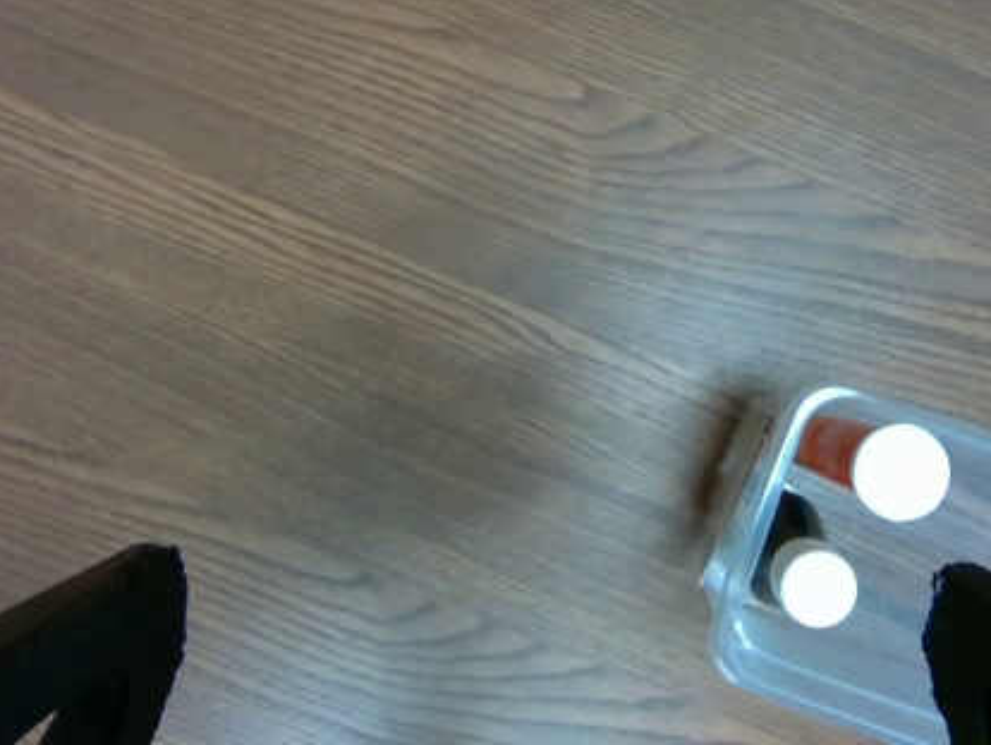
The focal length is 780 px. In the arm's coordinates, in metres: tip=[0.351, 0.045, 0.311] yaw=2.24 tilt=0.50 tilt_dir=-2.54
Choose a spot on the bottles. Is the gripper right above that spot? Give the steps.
Bottles: at (903, 470)
Spot straight below the gripper: (528, 403)
Offset right in the image ≈ 0.133 m
Offset up in the image ≈ -0.014 m
Image right, in the arm's axes = (cos(yaw), sin(yaw)) = (cos(2.24), sin(2.24)) = (-0.620, 0.784)
Image up, in the arm's axes = (-sin(yaw), cos(yaw)) = (-0.784, -0.620)
Move = offset right × image right + offset up × image up = 0.133 × (-0.620, 0.784) + (-0.014) × (-0.784, -0.620) = (-0.071, 0.113) m
New position = tip + move = (0.351, 0.045) + (-0.071, 0.113) = (0.280, 0.158) m
Distance to move = √((-0.071)² + 0.113²) = 0.133 m
Lined up (within 0.02 m)? 0.133 ≥ 0.02, so no
